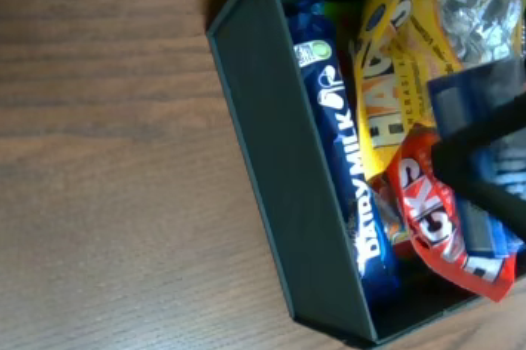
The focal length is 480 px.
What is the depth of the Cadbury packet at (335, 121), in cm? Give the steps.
Physical size: about 16.3 cm
Edge pixels: (305, 7), (381, 298)
Apparent size = sqrt((381 - 305)^2 + (298 - 7)^2) = 301 px
Distance from the camera = focal length * physical size / apparent size = 480 * 16.3 / 301 = 26.0 cm
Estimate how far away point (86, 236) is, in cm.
25.8
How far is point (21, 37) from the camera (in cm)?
24.8
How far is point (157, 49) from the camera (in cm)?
27.1
